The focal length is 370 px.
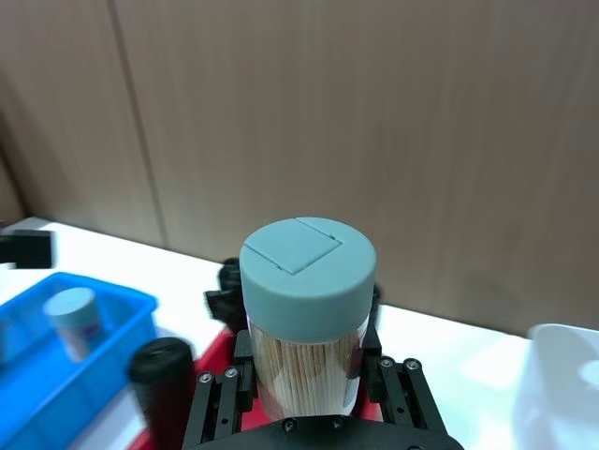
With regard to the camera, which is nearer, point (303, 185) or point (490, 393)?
point (490, 393)

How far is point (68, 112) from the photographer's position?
0.62 m

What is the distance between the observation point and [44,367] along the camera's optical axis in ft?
1.48

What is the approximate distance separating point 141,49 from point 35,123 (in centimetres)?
31.1

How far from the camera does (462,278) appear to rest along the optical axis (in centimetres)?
47.3

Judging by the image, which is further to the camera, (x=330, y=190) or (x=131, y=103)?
(x=131, y=103)

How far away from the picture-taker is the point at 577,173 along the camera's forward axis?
1.215ft

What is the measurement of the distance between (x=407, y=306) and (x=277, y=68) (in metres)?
0.36

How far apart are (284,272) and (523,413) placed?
0.34 m

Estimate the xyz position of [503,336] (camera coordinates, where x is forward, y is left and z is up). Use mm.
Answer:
(479, -268, -145)

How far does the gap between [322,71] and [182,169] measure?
277 millimetres

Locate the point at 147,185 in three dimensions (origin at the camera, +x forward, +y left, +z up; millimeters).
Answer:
(628, 258, 69)

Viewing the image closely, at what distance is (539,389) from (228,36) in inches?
19.15

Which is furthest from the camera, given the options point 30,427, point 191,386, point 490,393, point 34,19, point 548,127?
point 34,19

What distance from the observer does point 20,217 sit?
2.625ft

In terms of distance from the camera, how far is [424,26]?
1.208 feet

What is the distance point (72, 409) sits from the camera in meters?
0.36

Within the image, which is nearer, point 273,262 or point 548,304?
point 273,262

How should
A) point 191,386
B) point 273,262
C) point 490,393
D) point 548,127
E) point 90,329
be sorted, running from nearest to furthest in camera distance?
point 273,262 → point 191,386 → point 548,127 → point 490,393 → point 90,329

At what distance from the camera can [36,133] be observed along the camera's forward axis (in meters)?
0.68

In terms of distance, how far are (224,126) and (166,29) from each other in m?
0.14

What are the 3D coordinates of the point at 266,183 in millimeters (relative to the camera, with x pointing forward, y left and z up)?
(531, 46, 61)

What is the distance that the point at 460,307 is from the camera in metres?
0.49
